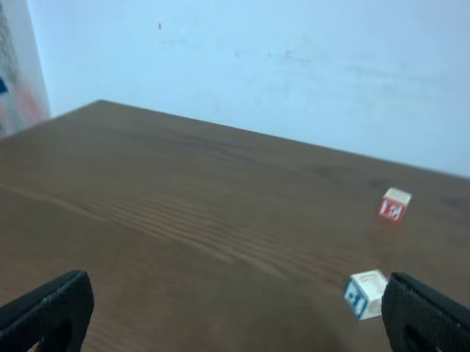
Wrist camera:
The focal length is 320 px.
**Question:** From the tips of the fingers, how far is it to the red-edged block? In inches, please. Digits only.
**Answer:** 15.2

